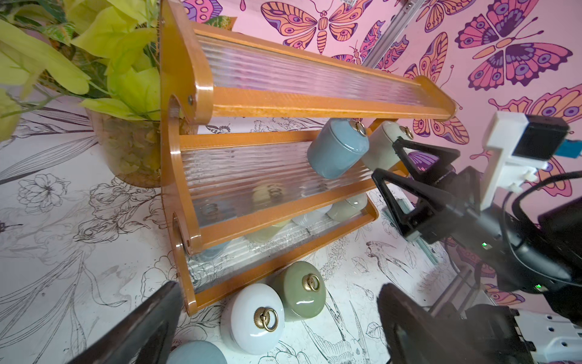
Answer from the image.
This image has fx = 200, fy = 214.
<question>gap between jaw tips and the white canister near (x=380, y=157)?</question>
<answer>Around 373 millimeters, I'd say.</answer>
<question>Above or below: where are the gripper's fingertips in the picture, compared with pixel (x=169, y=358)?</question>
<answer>In the picture, the gripper's fingertips are above pixel (x=169, y=358).</answer>
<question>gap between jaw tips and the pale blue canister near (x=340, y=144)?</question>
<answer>Around 238 millimeters, I'd say.</answer>
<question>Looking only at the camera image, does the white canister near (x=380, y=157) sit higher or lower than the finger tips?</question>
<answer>In the camera image, the white canister near (x=380, y=157) appears higher than the finger tips.</answer>
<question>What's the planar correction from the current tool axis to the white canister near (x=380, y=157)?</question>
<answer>The gripper should go 196 millimeters to the right and 58 millimeters down.</answer>
